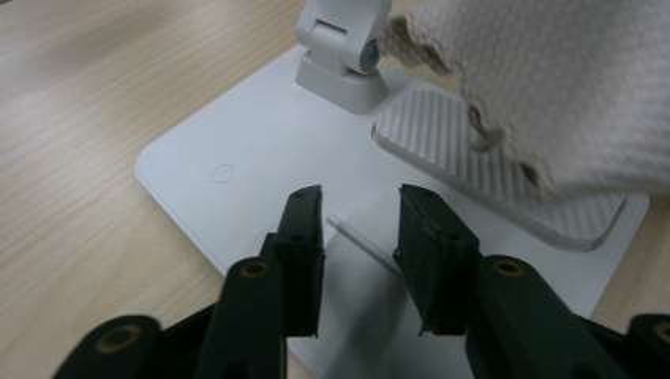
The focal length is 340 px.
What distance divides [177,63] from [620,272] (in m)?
0.254

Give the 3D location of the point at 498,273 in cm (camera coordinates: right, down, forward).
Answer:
(3.0, 1.5, 6.3)

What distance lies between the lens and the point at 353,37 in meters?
0.135

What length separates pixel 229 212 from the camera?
0.129m

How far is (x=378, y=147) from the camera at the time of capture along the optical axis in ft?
0.460

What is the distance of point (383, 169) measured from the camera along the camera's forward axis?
0.437 feet

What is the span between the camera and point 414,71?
0.643 feet

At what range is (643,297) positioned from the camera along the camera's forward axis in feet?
0.364

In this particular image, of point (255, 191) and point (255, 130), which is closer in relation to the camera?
point (255, 191)

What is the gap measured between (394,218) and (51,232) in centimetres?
14.7

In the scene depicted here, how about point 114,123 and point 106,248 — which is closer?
point 106,248

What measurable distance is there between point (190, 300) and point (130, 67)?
182mm

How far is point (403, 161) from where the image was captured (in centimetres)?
13.4

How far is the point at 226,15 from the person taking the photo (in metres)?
0.263

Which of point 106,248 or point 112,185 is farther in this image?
point 112,185

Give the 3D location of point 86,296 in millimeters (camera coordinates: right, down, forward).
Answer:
(-94, 40, 128)

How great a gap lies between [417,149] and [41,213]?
169mm

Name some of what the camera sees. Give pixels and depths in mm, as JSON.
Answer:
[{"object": "power symbol", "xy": [223, 171], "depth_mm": 142}]
